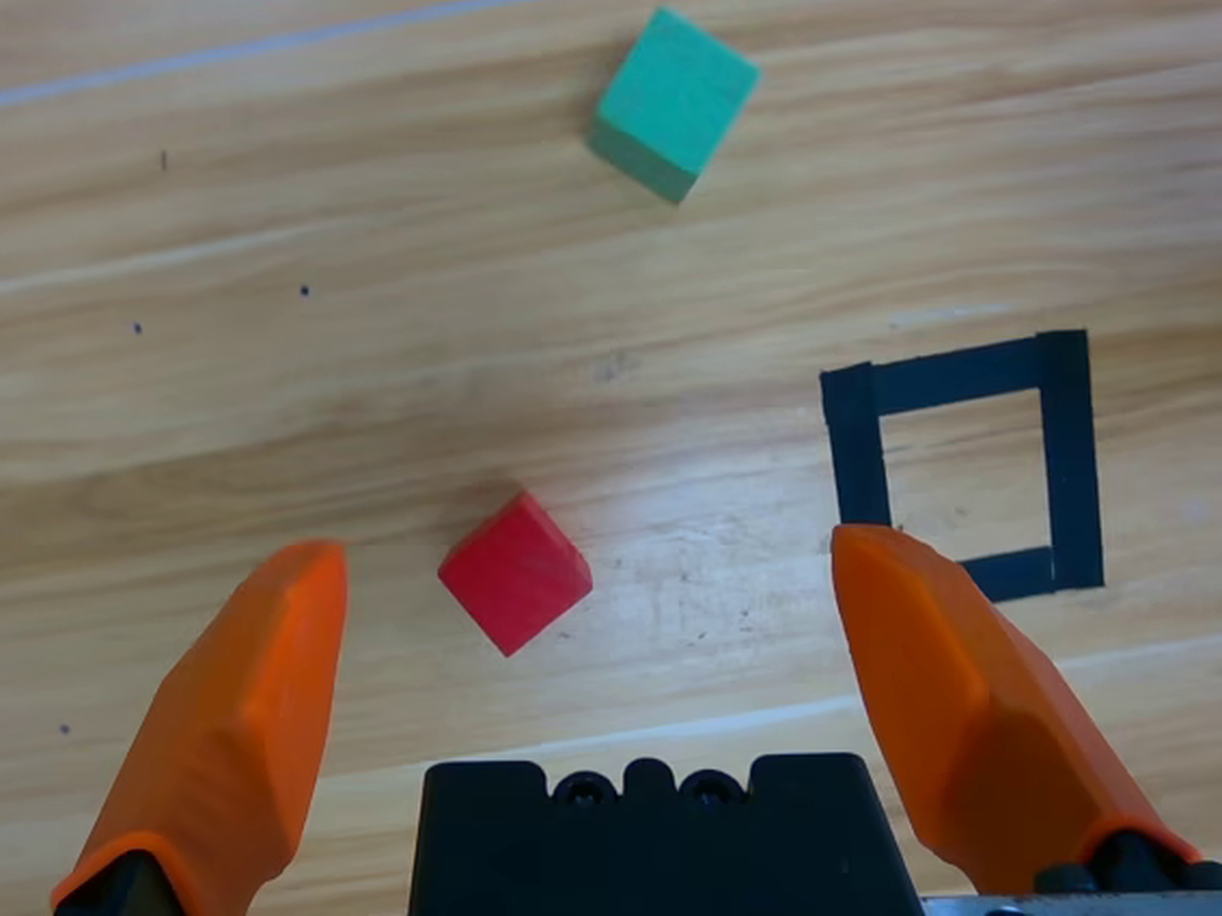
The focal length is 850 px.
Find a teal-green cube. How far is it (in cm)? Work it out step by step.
Pixel: (673, 102)
Endpoints: (628, 172), (713, 38)
Size in pixels = sqrt((713 - 628)^2 + (172 - 38)^2) = 159 px
True size ≈ 5.1 cm
Depth = focal length * true size / size in pixels = 850 * 5.1 / 159 = 27.3 cm
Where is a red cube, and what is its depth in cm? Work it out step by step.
Pixel: (520, 574)
Endpoints: (470, 612), (563, 535)
Size in pixels = sqrt((563 - 470)^2 + (612 - 535)^2) = 121 px
True size ≈ 4.2 cm
Depth = focal length * true size / size in pixels = 850 * 4.2 / 121 = 29.5 cm
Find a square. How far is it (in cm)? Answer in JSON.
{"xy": [1050, 361], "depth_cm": 32.3}
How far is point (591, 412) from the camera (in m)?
0.33
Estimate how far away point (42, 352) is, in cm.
32.9
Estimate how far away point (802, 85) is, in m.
0.31
